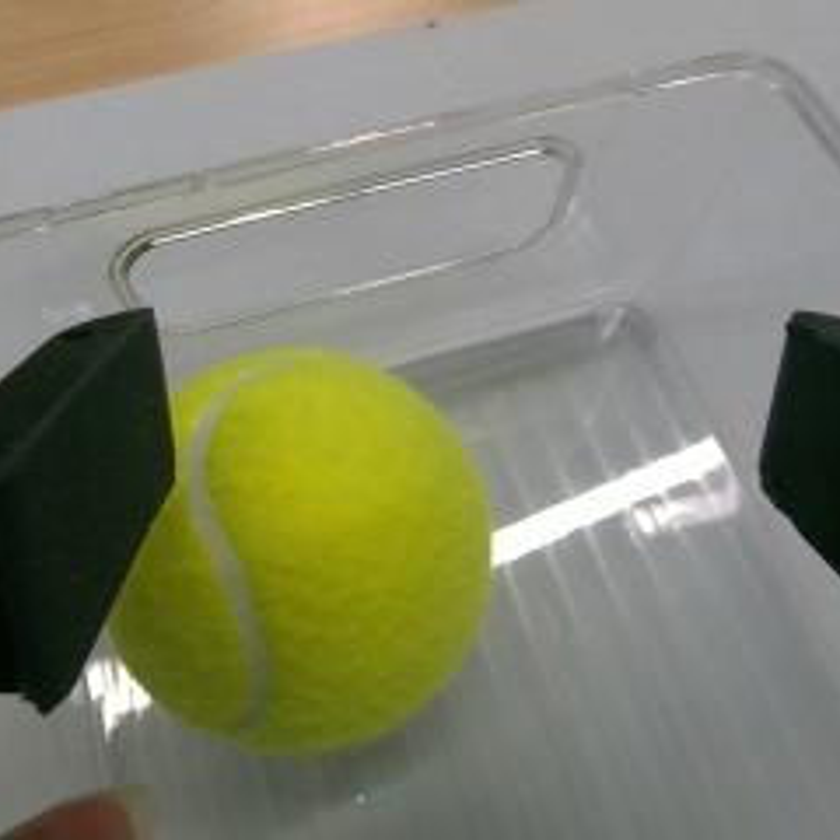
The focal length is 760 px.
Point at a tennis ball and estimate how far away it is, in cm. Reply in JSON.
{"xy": [299, 610], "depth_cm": 10.8}
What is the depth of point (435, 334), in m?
0.191
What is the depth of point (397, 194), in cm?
21.0
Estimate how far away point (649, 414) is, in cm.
18.4
